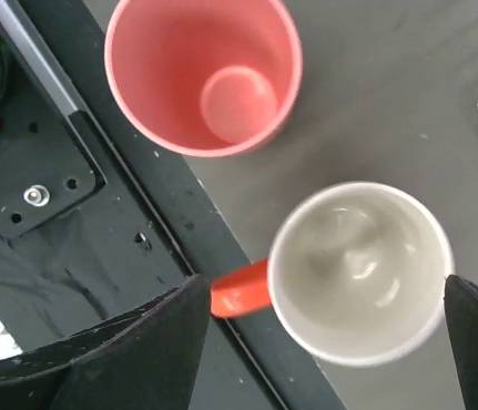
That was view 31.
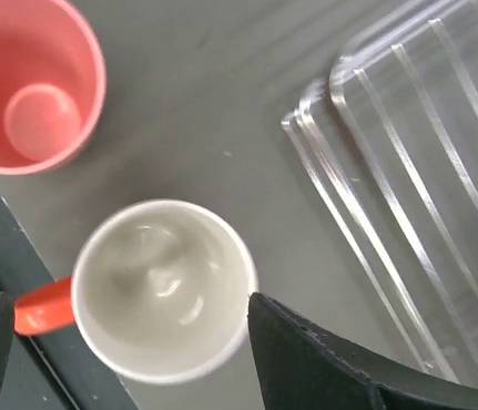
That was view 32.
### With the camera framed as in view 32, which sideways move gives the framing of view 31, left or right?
left

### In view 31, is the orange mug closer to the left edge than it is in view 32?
no

